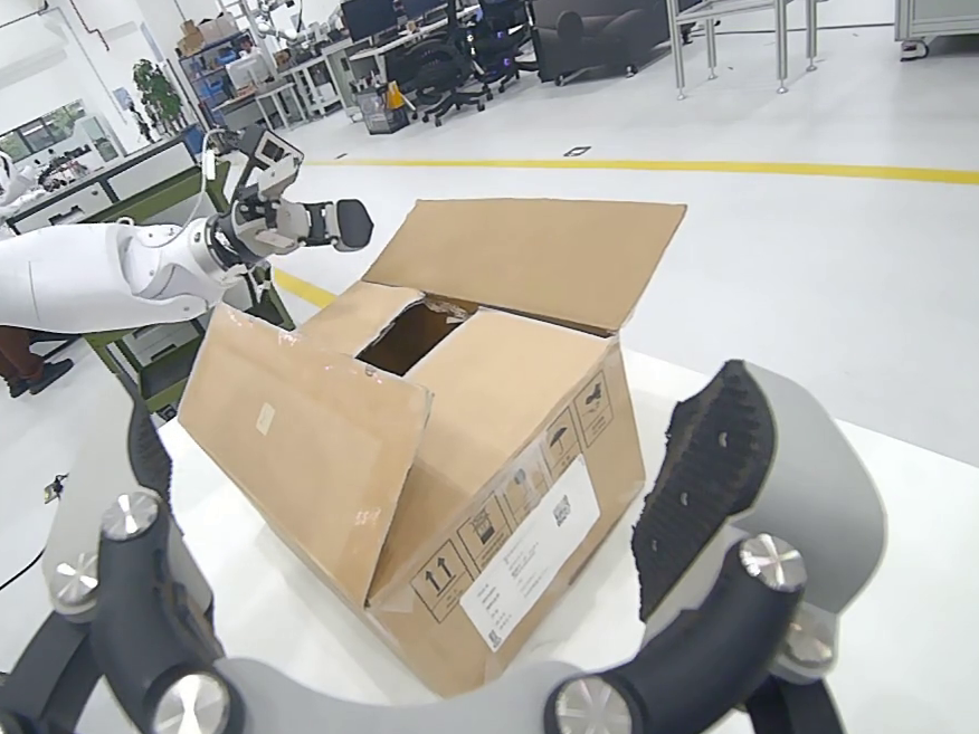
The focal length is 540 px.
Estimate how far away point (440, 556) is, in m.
0.30
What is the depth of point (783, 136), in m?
2.27
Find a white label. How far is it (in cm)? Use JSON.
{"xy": [529, 542], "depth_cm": 34.8}
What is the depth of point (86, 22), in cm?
565.6
